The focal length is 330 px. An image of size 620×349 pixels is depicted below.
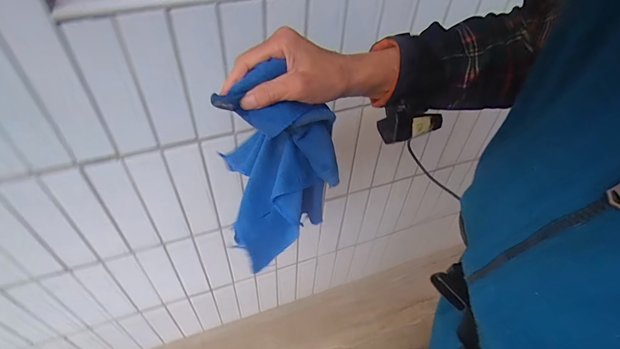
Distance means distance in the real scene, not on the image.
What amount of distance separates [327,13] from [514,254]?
0.406 metres

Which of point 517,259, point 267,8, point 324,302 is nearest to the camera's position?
point 517,259

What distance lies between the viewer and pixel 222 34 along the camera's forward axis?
0.488 metres

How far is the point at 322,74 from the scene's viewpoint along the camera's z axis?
317 mm

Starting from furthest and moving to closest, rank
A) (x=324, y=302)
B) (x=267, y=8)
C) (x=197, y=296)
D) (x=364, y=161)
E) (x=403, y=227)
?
(x=324, y=302), (x=403, y=227), (x=197, y=296), (x=364, y=161), (x=267, y=8)

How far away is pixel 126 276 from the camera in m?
0.699

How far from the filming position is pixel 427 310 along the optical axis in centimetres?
125.5

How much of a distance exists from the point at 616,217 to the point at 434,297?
4.120ft

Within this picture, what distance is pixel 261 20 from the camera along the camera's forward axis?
1.612ft

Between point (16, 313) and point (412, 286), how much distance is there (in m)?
1.212

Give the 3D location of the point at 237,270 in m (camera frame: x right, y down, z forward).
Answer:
(-0.194, 0.254, 0.860)

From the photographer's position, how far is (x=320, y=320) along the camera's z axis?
1177mm

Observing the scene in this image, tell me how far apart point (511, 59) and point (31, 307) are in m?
0.930

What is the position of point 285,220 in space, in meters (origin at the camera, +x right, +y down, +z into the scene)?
(-0.028, 0.052, 0.372)

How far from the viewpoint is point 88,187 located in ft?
1.711

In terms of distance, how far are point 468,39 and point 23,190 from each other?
633 mm

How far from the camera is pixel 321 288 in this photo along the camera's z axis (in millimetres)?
1114

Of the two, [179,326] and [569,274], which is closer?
[569,274]

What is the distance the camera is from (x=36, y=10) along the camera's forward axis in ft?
1.152

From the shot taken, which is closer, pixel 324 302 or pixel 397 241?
pixel 397 241

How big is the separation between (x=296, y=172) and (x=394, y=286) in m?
1.063

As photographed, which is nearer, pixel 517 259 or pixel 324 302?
pixel 517 259

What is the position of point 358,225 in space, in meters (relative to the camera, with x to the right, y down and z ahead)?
(0.132, 0.142, 0.930)
